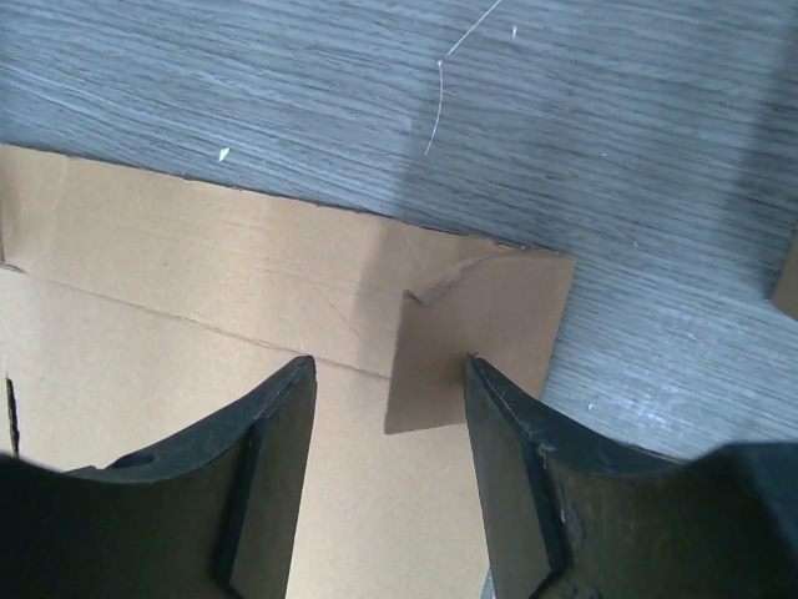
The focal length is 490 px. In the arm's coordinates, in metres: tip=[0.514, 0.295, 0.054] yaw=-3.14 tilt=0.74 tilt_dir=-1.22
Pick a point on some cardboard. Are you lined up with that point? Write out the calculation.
Cardboard: pixel (156, 292)
Spot straight below the gripper: (392, 357)
Gap right in the image ≈ -0.115 m
Gap up in the image ≈ 0.011 m
Image right, in the arm's axes = (cos(yaw), sin(yaw)) = (cos(-3.14), sin(-3.14)) = (-1.000, -0.002)
Image up, in the arm's axes = (-sin(yaw), cos(yaw)) = (0.002, -1.000)
Move = gap right × image right + gap up × image up = -0.115 × (-1.000, -0.002) + 0.011 × (0.002, -1.000) = (0.115, -0.011) m
Goal = tip + move = (0.514, 0.295) + (0.115, -0.011) = (0.629, 0.284) m
Length of the move = √(0.115² + (-0.011)²) = 0.116 m
Lined up (within 0.02 m)? 0.116 ≥ 0.02, so no
